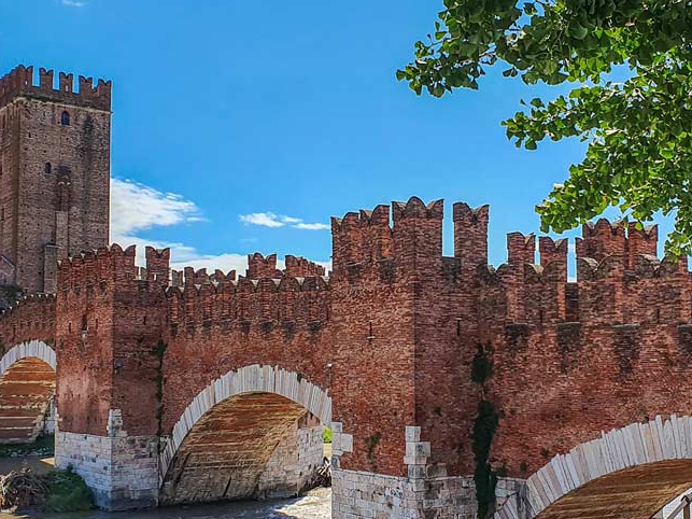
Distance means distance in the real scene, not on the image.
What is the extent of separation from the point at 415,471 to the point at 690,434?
13.9 ft

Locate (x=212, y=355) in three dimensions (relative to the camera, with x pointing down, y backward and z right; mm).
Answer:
(2147, -21824, -2973)

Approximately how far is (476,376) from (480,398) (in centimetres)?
35

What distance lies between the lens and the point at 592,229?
14562mm

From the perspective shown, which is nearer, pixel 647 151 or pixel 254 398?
pixel 647 151

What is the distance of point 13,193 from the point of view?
48.7 metres

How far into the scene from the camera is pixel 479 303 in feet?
48.9

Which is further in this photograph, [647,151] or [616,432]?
[616,432]

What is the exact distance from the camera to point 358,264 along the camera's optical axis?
15.8 m

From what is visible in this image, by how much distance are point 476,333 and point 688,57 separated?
902 centimetres

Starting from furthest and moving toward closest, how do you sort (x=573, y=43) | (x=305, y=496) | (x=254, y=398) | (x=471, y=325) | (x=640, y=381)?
(x=305, y=496), (x=254, y=398), (x=471, y=325), (x=640, y=381), (x=573, y=43)

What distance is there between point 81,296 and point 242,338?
742 centimetres

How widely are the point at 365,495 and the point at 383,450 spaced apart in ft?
2.93

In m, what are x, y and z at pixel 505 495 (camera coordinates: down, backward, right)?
(3.52, -14.36, 2.39)

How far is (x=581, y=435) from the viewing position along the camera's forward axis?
13.2 m

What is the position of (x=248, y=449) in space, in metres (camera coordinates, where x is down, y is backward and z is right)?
(4.72, -24.29, -2.41)

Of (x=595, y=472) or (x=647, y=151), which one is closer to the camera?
(x=647, y=151)

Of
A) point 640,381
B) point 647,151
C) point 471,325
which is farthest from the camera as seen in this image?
point 471,325

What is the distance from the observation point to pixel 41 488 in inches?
979

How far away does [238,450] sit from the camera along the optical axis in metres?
24.1

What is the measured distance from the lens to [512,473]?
46.8ft

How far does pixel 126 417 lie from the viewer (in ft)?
77.3

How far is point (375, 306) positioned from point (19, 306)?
22.1 meters
